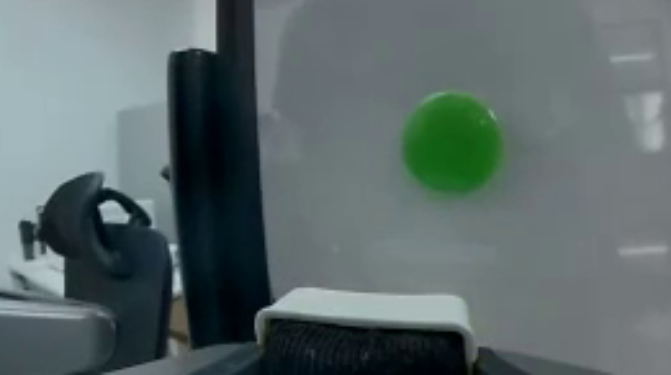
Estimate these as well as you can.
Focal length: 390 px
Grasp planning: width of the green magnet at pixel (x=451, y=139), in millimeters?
31mm
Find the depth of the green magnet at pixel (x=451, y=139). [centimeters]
11.5cm
